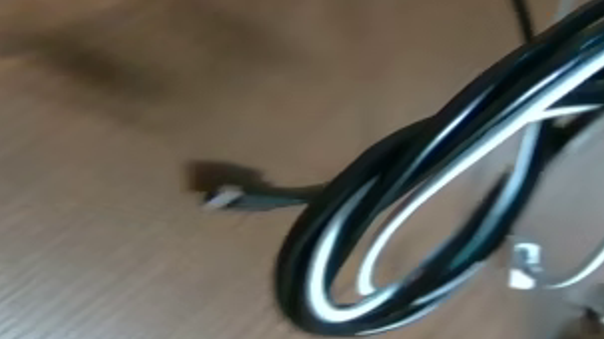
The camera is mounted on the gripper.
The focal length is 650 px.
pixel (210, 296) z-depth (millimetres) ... 284
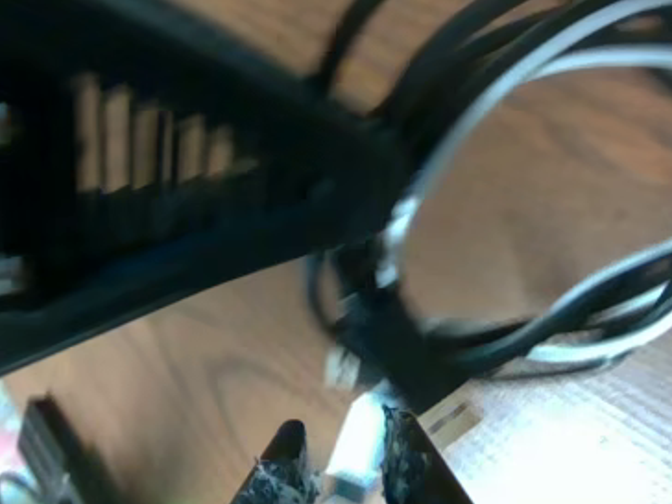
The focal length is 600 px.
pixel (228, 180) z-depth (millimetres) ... 93
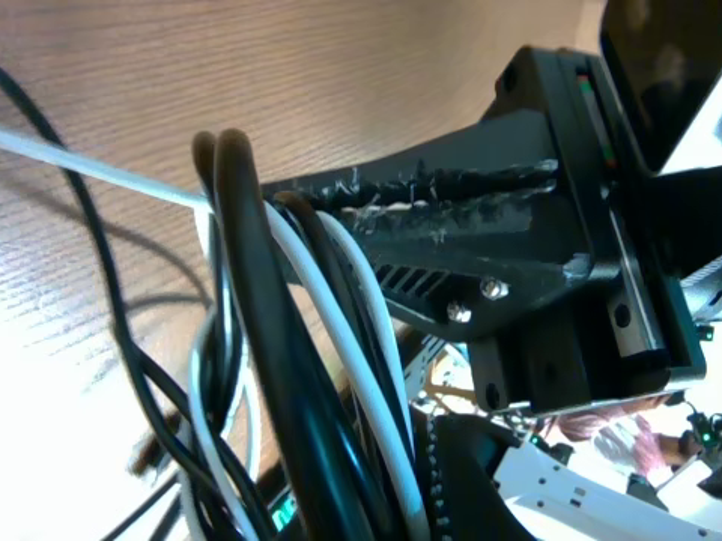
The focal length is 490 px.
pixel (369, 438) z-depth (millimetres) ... 79
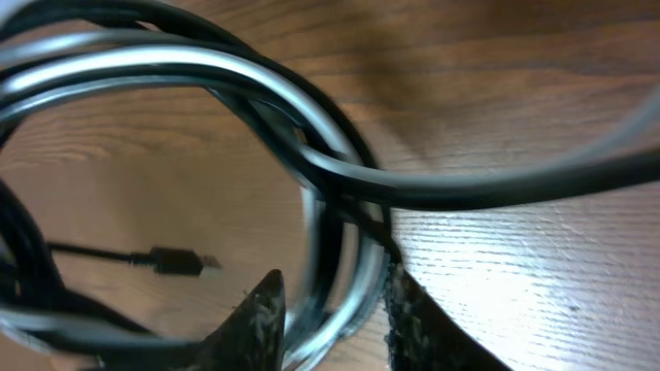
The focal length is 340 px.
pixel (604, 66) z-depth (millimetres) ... 143
